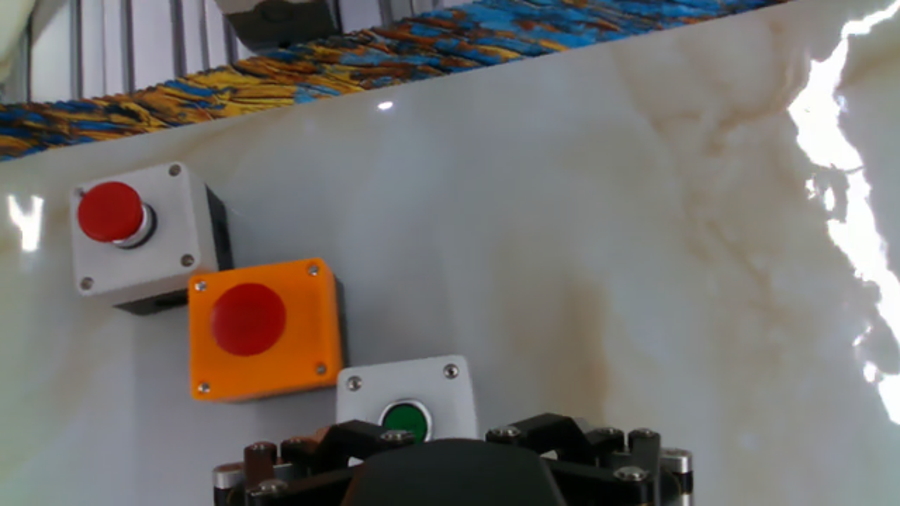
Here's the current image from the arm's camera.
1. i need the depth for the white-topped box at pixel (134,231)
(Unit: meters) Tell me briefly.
Maybe 0.356 meters.
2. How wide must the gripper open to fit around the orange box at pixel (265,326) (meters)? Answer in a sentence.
My estimate is 0.083 meters.
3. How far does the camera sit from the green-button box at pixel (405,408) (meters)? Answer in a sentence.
I'd say 0.331 meters.
